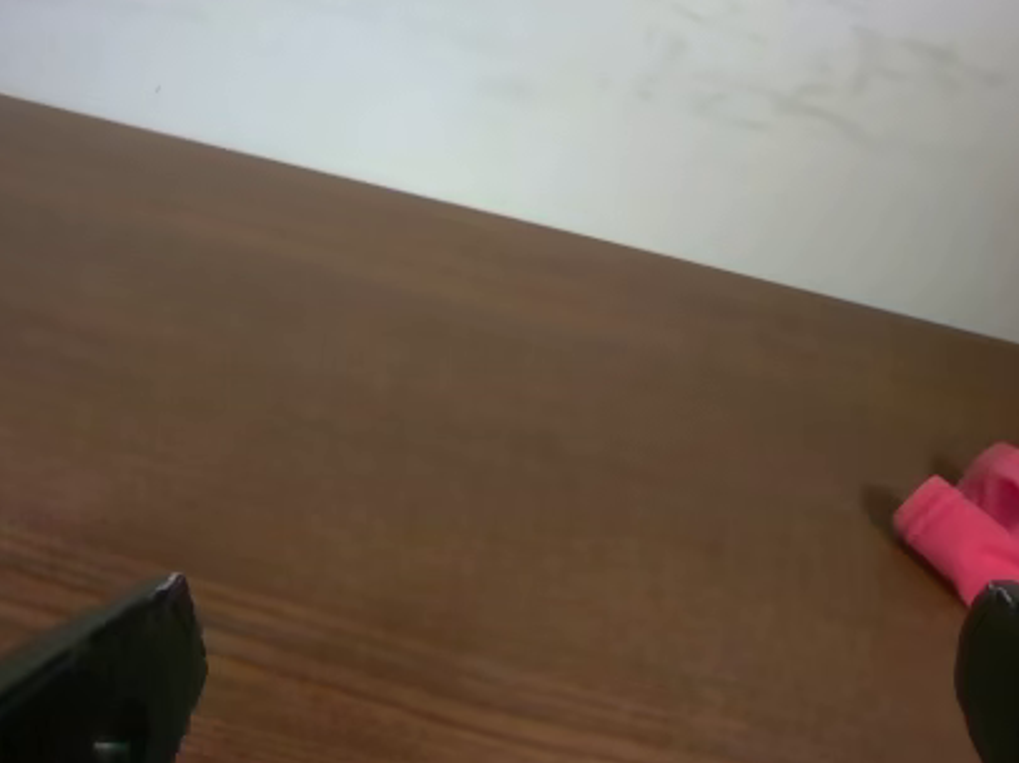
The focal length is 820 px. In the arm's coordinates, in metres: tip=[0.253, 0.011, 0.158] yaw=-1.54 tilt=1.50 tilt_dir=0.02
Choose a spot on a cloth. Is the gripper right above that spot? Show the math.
Cloth: pixel (1015, 525)
Going straight down, the gripper lands: below the picture
Gap right in the picture ≈ 0.243 m
Gap up in the picture ≈ 0.228 m
Picture right, in the arm's axes = (cos(yaw), sin(yaw)) = (cos(-1.54), sin(-1.54)) = (0.031, -1.000)
Picture up, in the arm's axes = (-sin(yaw), cos(yaw)) = (1.000, 0.031)
Move = gap right · picture right + gap up · picture up = 0.243 · (0.031, -1.000) + 0.228 · (1.000, 0.031) = (0.236, -0.236) m
Target = tip + move = (0.253, 0.011) + (0.236, -0.236) = (0.489, -0.225) m
Distance to move = √(0.236² + (-0.236)²) = 0.334 m
Lined up (within 0.02 m)? 0.334 ≥ 0.02, so no
